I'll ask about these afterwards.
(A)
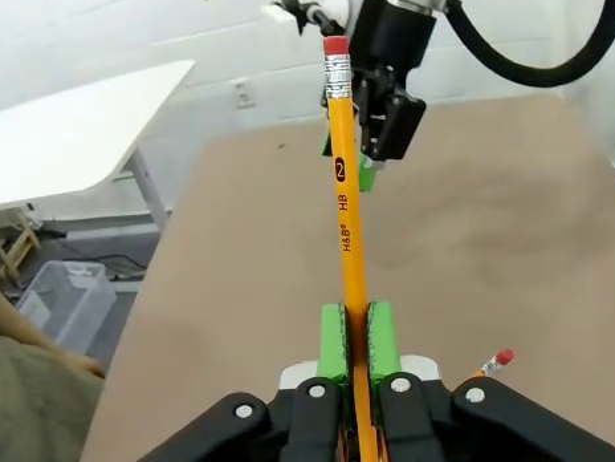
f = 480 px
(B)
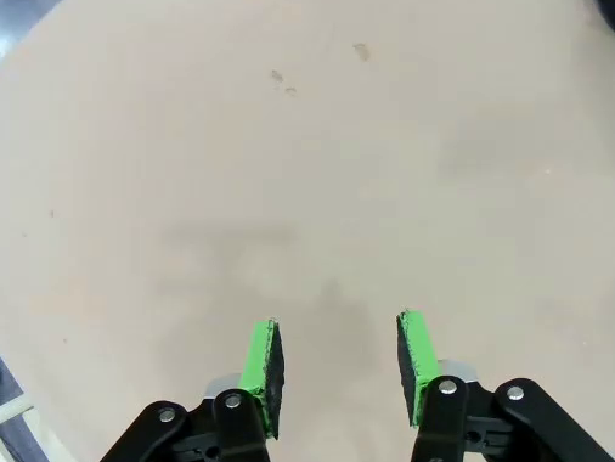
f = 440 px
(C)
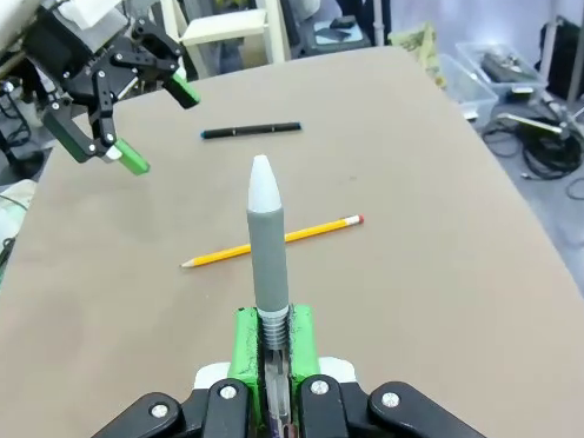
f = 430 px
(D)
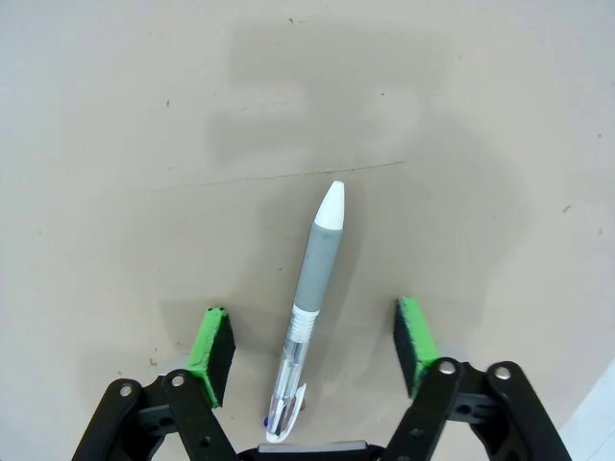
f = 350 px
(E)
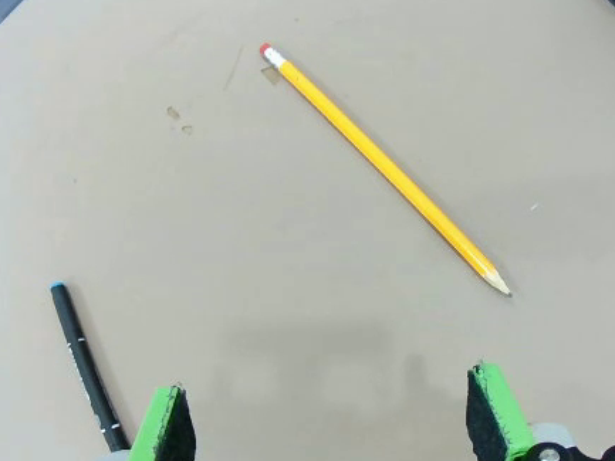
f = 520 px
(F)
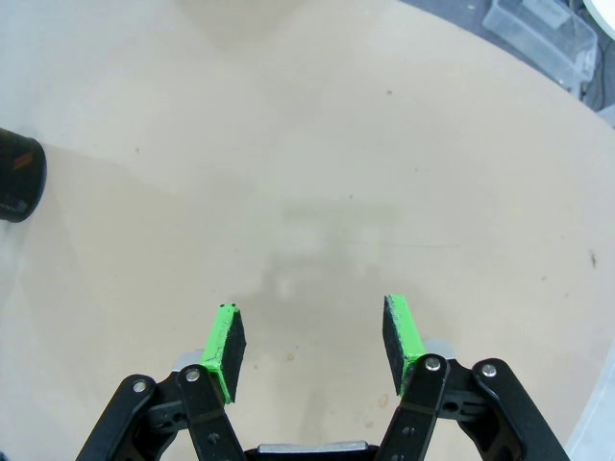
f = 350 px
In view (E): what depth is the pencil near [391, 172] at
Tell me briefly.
It's roughly 0.248 metres from the lens.
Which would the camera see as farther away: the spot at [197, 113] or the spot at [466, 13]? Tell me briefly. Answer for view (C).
The more distant is the spot at [466, 13].
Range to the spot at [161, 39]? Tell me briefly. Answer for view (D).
It's roughly 0.101 metres from the lens.
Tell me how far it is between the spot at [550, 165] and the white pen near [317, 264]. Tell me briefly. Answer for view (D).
~0.111 metres
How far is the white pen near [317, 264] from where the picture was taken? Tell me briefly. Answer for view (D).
Roughly 0.129 metres from the viewpoint.
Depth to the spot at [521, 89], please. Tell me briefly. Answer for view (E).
Around 0.246 metres.
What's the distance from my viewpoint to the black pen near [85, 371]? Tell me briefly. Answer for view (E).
About 0.259 metres from the camera.
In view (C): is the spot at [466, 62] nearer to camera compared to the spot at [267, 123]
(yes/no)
no
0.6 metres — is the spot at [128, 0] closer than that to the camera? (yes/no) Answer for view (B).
yes
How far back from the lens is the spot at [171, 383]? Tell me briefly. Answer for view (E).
0.257 metres, roughly.
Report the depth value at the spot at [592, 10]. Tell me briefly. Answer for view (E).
The camera is 0.245 metres from the spot at [592, 10].
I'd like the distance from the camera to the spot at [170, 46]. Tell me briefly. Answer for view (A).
Somewhere near 1.547 metres.
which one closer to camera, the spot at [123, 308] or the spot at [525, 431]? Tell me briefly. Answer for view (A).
The spot at [525, 431] is closest.
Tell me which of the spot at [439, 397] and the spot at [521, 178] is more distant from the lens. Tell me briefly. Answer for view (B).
I'd go with the spot at [521, 178].
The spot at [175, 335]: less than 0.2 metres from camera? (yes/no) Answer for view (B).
no
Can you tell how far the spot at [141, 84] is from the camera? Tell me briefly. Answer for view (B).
I'd say 0.282 metres.
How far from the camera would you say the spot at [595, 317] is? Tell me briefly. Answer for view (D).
0.163 metres, roughly.
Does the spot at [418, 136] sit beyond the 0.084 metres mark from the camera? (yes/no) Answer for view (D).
yes
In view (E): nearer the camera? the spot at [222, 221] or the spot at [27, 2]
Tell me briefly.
Should be the spot at [222, 221].
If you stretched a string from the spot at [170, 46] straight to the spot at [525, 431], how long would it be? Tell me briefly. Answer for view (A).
That's roughly 1.697 metres.
